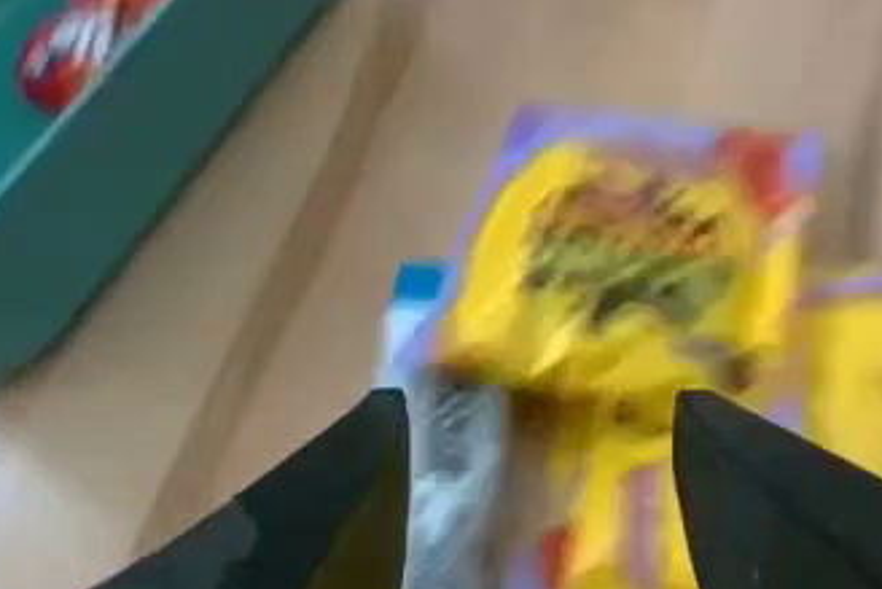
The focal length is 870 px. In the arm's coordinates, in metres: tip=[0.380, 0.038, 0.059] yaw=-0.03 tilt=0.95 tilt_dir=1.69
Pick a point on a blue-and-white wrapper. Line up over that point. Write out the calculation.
Blue-and-white wrapper: at (445, 547)
Where the gripper would land: (586, 545)
Gap right in the image ≈ -0.025 m
Gap up in the image ≈ 0.001 m
Image right, in the arm's axes = (cos(yaw), sin(yaw)) = (cos(-0.03), sin(-0.03)) = (1.000, -0.030)
Image up, in the arm's axes = (-sin(yaw), cos(yaw)) = (0.030, 1.000)
Move = gap right × image right + gap up × image up = -0.025 × (1.000, -0.030) + 0.001 × (0.030, 1.000) = (-0.025, 0.002) m
Goal = tip + move = (0.380, 0.038) + (-0.025, 0.002) = (0.355, 0.040) m
Length of the move = √((-0.025)² + 0.002²) = 0.025 m
Already lined up (within 0.02 m)? 0.025 ≥ 0.02, so no
